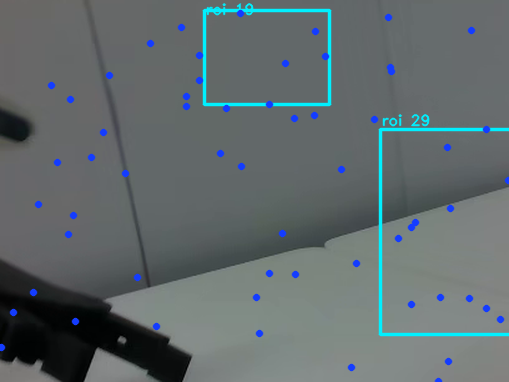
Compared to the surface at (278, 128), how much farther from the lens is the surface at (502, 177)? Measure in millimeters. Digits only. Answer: 156
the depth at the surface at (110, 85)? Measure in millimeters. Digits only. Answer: 876
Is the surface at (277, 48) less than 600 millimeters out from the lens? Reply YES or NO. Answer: NO
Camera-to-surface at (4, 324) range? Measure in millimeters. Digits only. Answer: 383
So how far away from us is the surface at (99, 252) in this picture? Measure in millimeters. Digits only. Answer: 886
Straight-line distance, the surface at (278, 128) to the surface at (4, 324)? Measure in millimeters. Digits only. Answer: 624
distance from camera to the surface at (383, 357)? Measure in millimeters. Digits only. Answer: 560
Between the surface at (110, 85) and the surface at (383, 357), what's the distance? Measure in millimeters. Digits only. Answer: 478
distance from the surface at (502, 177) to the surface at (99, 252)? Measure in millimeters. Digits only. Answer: 607
